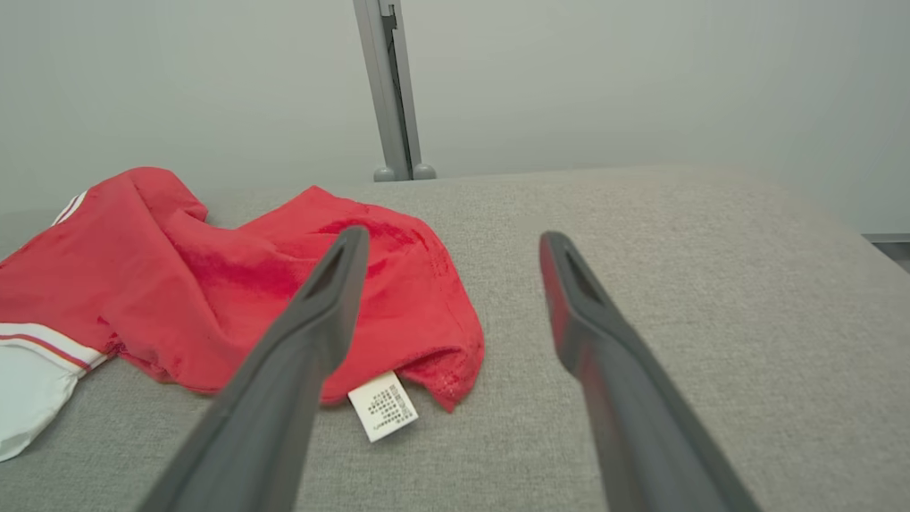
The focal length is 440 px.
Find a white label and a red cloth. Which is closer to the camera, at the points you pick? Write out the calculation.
White label: at (379, 398), depth ≈ 22.2 cm
Red cloth: at (164, 289), depth ≈ 26.6 cm
Comparison: 22.2 < 26.6
Answer: white label
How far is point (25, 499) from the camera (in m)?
0.21
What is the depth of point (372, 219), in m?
0.35
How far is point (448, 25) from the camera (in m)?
0.64
